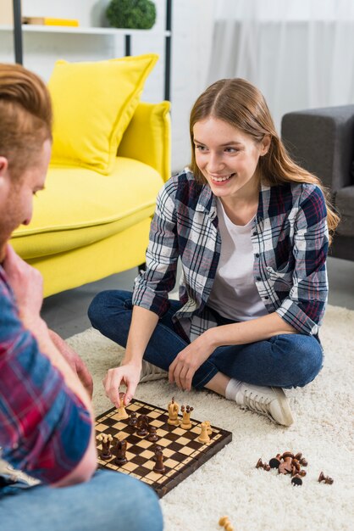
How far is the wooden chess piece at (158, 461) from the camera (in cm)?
147.1
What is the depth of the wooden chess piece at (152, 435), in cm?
160.2
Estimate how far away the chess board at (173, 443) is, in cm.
157.7
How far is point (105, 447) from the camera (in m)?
1.539
